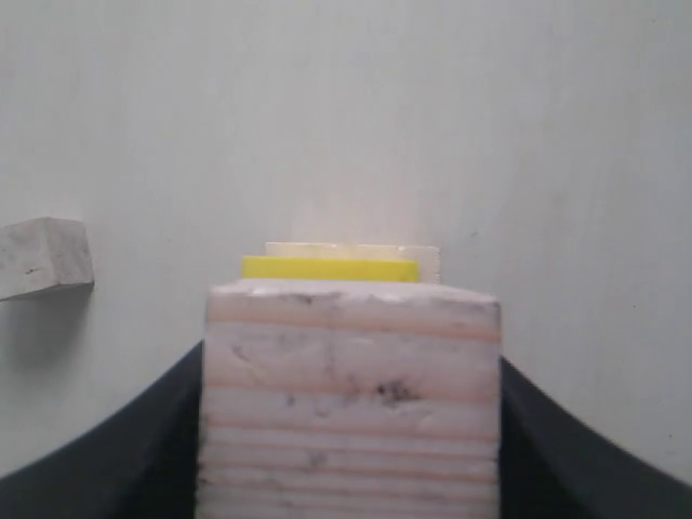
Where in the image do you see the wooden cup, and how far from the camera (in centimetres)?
This image doesn't seem to have a wooden cup in it.

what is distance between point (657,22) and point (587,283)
16.2 centimeters

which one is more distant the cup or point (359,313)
I can't tell, because I don't see any cup.

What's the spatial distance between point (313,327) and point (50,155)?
30.7 centimeters

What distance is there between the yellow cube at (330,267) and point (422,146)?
16.5 centimeters

